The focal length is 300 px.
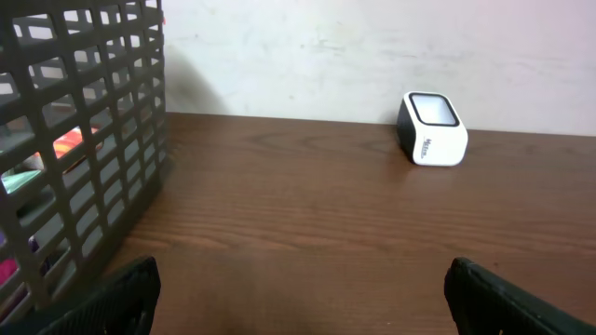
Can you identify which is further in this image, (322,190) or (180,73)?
(180,73)

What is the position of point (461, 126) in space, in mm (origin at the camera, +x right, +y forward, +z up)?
(254, 474, 66)

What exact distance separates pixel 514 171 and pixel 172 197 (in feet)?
1.738

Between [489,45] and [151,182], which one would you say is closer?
[151,182]

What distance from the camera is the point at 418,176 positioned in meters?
0.462

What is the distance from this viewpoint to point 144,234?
12.43 inches

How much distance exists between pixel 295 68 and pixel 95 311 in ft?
1.693

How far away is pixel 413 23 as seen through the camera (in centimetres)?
51.6

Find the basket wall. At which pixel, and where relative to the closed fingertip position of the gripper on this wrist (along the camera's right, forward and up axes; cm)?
(84,140), offset (-16.0, 12.8, 5.5)

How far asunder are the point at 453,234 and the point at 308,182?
0.191 m

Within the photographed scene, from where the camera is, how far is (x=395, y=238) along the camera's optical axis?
1.125 ft

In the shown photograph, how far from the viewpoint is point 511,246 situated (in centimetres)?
34.7

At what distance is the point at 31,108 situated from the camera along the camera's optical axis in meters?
0.168

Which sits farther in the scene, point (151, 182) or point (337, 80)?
point (337, 80)

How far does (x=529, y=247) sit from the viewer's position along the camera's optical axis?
34.8 centimetres

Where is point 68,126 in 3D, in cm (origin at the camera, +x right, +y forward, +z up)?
(-15.7, 20.2, 2.8)

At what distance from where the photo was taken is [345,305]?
26.6 centimetres

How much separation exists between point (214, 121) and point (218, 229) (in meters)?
0.288
